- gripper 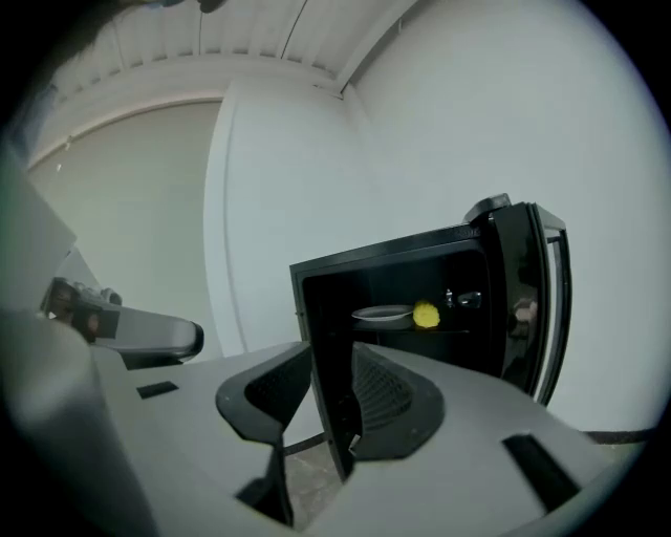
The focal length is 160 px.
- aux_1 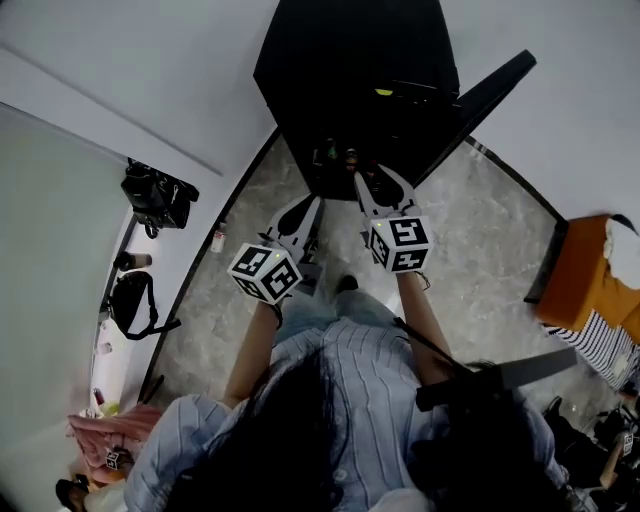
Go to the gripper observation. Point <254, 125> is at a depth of 73.1cm.
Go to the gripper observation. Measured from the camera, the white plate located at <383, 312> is 41.0cm away.
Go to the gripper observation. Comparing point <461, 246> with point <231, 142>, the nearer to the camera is point <461, 246>.
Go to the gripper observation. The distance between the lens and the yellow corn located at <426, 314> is 26.7cm.
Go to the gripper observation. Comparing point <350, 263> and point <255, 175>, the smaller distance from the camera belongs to point <350, 263>.
